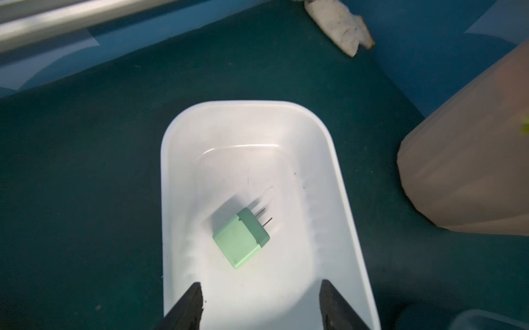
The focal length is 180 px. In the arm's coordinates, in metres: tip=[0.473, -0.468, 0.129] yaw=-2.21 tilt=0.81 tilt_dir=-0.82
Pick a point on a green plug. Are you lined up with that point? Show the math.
Green plug: pixel (240, 242)
Where the gripper would land if it went straight down: (244, 261)
Offset right in the picture ≈ -0.005 m
Offset up in the picture ≈ 0.016 m
Picture right, in the arm's axes = (cos(yaw), sin(yaw)) = (cos(-2.21), sin(-2.21)) = (-0.597, -0.803)
Picture up, in the arm's axes = (-sin(yaw), cos(yaw)) = (0.803, -0.597)
Move = offset right * picture right + offset up * picture up = -0.005 * (-0.597, -0.803) + 0.016 * (0.803, -0.597) = (0.016, -0.006) m
Target = tip + move = (0.473, -0.468) + (0.016, -0.006) = (0.489, -0.474) m
Length of the move = sqrt(0.016^2 + (-0.006)^2) = 0.017 m
Lined up (within 0.02 m)? 0.017 < 0.02, so yes
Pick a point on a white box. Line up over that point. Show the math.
White box: pixel (171, 200)
Where the gripper would land if it went straight down: (244, 261)
Offset right in the picture ≈ -0.064 m
Offset up in the picture ≈ 0.047 m
Picture right, in the arm's axes = (cos(yaw), sin(yaw)) = (cos(-2.21), sin(-2.21)) = (-0.597, -0.803)
Picture up, in the arm's axes = (-sin(yaw), cos(yaw)) = (0.803, -0.597)
Move = offset right * picture right + offset up * picture up = -0.064 * (-0.597, -0.803) + 0.047 * (0.803, -0.597) = (0.076, 0.023) m
Target = tip + move = (0.473, -0.468) + (0.076, 0.023) = (0.549, -0.445) m
Length of the move = sqrt(0.076^2 + 0.023^2) = 0.079 m
Lined up already (within 0.02 m)? 0.079 >= 0.02, so no
